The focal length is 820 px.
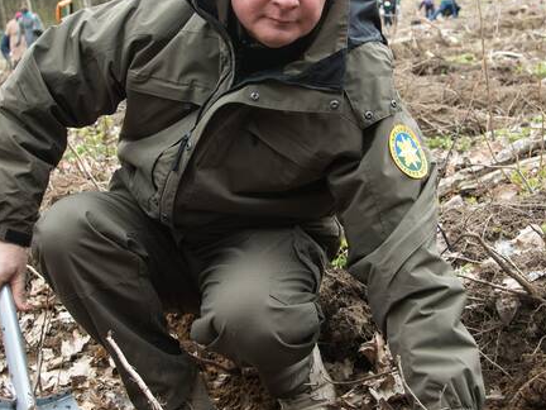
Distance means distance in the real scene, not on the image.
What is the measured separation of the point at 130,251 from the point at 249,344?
0.45m

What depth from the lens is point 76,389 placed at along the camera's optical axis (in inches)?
122

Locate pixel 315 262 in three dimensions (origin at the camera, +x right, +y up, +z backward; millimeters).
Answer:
(131, -175, -2575)

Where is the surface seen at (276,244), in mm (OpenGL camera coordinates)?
(9, -116, -2472)

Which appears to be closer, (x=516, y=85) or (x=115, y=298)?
(x=115, y=298)

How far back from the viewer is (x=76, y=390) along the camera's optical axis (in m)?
3.09

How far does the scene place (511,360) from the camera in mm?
2642

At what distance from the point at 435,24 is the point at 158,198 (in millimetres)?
11963

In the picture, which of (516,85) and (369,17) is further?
(516,85)

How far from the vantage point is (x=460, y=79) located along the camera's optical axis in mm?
6773

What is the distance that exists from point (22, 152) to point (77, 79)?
262 millimetres

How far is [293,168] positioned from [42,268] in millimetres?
821

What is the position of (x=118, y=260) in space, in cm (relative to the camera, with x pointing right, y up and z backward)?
(-45, -16, -242)

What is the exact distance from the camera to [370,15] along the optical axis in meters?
2.29

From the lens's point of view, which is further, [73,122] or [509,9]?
[509,9]

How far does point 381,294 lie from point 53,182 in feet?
9.22

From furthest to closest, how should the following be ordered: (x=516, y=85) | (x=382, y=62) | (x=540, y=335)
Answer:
(x=516, y=85)
(x=540, y=335)
(x=382, y=62)

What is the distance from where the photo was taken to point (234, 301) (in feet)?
7.57

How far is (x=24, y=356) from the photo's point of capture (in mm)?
2501

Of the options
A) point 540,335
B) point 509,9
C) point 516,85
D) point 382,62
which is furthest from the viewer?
point 509,9

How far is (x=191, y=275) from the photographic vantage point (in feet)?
8.70

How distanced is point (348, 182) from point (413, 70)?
223 inches

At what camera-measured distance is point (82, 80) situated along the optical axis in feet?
7.81
